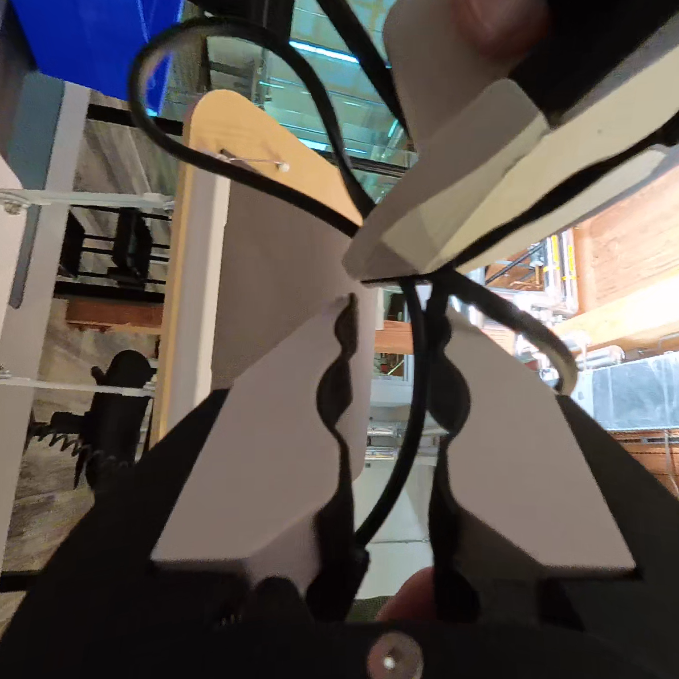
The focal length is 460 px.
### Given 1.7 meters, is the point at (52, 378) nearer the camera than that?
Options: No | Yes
No

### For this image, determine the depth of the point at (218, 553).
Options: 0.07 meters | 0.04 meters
0.07 meters

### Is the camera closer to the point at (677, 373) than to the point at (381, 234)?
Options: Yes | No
No

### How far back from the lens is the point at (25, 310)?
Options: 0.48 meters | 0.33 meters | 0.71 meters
0.48 meters

